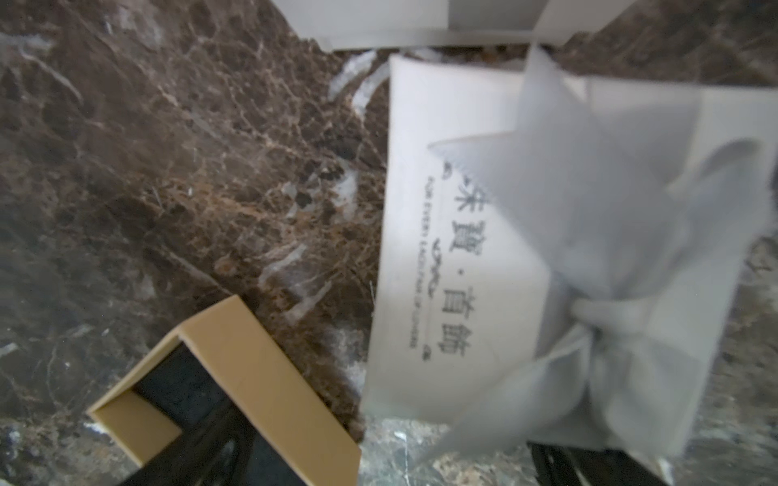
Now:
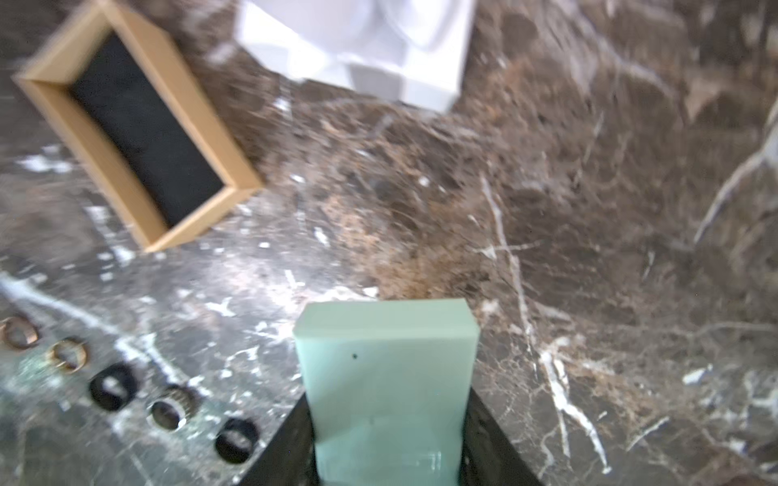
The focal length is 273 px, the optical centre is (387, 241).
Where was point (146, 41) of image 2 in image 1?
[225, 341]
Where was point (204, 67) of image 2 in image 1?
[284, 324]
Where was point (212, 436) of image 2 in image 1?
out of view
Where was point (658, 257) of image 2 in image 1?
out of view
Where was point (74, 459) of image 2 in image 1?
out of view
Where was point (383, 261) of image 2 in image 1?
out of view
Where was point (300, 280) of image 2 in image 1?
out of view
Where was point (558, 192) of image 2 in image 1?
[751, 442]
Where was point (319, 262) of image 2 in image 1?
out of view
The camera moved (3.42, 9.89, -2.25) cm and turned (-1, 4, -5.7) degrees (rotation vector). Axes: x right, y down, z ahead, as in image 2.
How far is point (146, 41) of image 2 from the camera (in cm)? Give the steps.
In image 1: (225, 341)
Lens distortion: small, but non-square pixels can throw off triangulation
Depth ≈ 10.9 cm
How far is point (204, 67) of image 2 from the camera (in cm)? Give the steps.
In image 1: (284, 324)
Lens distortion: small, but non-square pixels can throw off triangulation
Depth ≈ 12.6 cm
